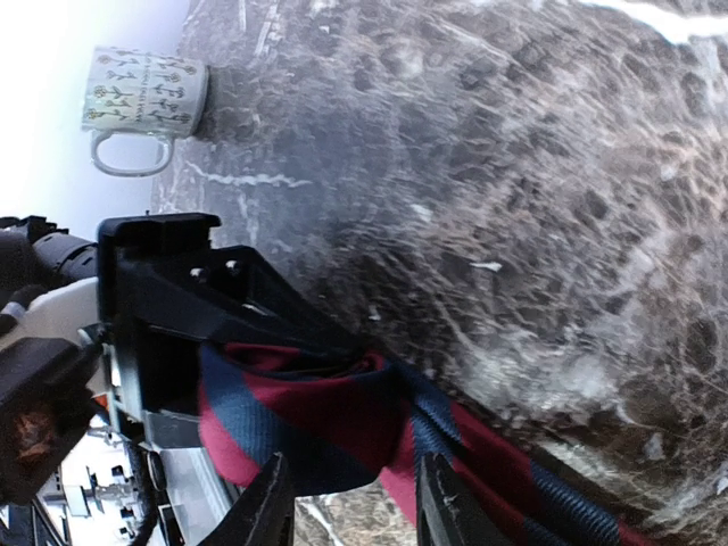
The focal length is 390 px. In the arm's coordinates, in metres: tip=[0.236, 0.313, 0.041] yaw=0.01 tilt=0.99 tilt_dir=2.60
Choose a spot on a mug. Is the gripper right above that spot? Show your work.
Mug: pixel (140, 93)
Where the gripper would land: (424, 444)
Offset right in the image ≈ -0.271 m
Offset up in the image ≈ 0.216 m
Image right, in the arm's axes = (cos(yaw), sin(yaw)) = (cos(0.01), sin(0.01)) = (1.000, 0.010)
Image up, in the arm's axes = (-sin(yaw), cos(yaw)) = (-0.010, 1.000)
Move = offset right × image right + offset up × image up = -0.271 × (1.000, 0.010) + 0.216 × (-0.010, 1.000) = (-0.273, 0.213) m
Target = tip + move = (0.236, 0.313) + (-0.273, 0.213) = (-0.037, 0.526) m
Distance to move = √((-0.273)² + 0.213²) = 0.346 m
Lined up (within 0.02 m)? 0.346 ≥ 0.02, so no
